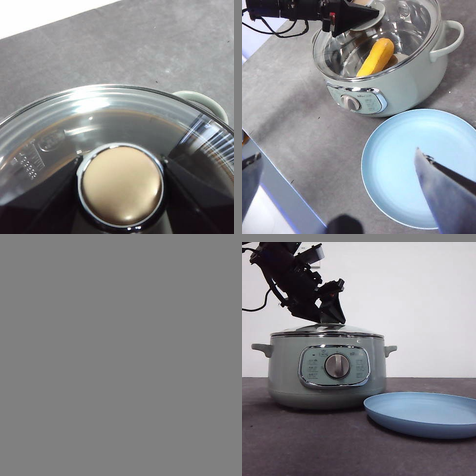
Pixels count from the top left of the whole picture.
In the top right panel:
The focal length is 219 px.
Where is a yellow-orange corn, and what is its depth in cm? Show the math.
Location: (375, 55)
Opposite edges: (368, 55), (386, 65)
Apparent size = √((386 − 368)² + (65 − 55)²) = 21 px
Physical size ≈ 4.2 cm
Depth = focal length × physical size / apparent size = 219 × 4.2 / 21 = 43.8 cm
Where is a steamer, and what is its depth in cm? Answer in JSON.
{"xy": [395, 82], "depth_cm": 35.9}
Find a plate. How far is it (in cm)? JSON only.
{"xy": [395, 166], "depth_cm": 39.2}
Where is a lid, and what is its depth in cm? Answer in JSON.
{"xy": [410, 20], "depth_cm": 45.8}
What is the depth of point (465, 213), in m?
0.09
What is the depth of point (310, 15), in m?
0.37
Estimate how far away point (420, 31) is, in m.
0.44
